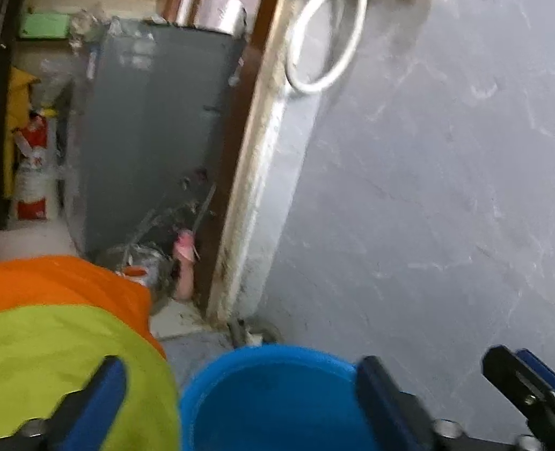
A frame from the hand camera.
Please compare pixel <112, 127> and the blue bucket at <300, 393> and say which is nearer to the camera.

The blue bucket at <300, 393>.

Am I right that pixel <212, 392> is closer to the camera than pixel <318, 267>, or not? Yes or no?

yes

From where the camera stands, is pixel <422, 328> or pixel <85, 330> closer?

It looks like pixel <85, 330> is nearer.

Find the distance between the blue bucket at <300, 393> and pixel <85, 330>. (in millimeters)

Roughly 293mm in a straight line.

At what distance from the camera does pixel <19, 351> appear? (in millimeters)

Looks like 140mm.

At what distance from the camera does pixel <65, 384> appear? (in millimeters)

Depth: 134mm.

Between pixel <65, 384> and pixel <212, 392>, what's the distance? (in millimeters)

roughly 185mm

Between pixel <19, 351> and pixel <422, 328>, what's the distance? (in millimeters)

632mm or so.

